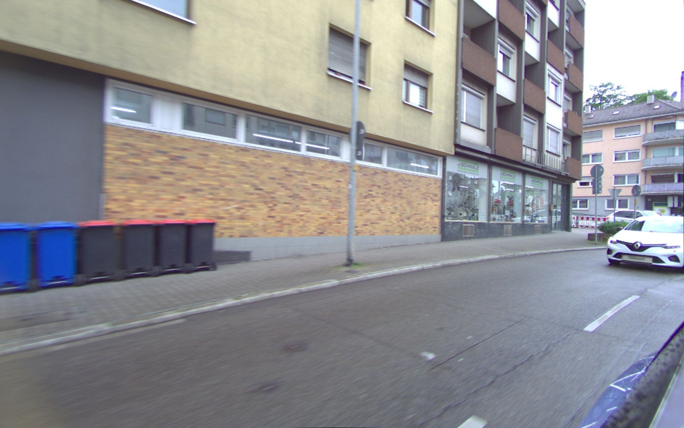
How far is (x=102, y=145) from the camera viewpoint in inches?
266

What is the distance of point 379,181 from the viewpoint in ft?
38.3

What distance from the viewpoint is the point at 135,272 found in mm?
6633

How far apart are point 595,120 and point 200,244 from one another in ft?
169

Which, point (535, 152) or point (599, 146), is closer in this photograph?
point (535, 152)

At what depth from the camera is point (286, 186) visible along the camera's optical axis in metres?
9.38

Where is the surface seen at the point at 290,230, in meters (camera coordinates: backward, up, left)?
(-9.46, -0.52, 1.27)

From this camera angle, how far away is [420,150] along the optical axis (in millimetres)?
13145

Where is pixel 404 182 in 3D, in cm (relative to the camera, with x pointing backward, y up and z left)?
(-1257, 95, -239)

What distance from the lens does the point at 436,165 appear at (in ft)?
46.3

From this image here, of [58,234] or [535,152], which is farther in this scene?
[535,152]

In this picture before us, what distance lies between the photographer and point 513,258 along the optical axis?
34.4 ft

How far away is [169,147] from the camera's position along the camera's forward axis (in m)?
7.50

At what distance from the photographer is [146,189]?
23.6ft

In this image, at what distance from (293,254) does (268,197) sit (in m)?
1.65

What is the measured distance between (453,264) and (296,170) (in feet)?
15.8

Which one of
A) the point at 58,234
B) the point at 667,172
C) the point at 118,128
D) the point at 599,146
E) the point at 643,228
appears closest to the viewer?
the point at 58,234

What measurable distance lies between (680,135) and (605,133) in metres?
7.04

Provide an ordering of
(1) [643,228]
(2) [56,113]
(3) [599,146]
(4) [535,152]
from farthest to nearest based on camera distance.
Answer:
(3) [599,146]
(4) [535,152]
(1) [643,228]
(2) [56,113]

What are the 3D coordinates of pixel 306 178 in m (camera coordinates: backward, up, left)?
(-9.77, 0.83, 0.86)

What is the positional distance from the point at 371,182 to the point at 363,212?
3.25 ft

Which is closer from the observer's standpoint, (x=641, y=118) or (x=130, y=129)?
(x=130, y=129)

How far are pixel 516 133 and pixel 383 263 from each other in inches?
483
